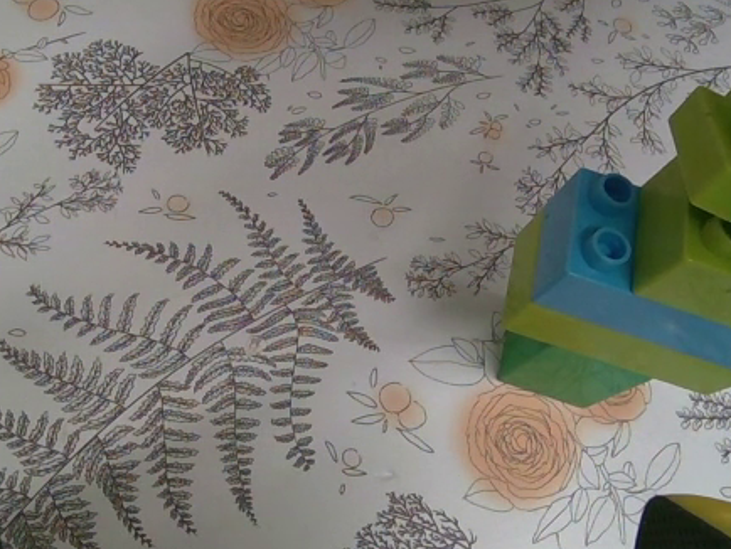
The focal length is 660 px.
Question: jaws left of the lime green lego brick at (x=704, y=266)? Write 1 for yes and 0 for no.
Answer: 1

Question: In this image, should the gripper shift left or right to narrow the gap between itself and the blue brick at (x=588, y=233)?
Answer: Right.

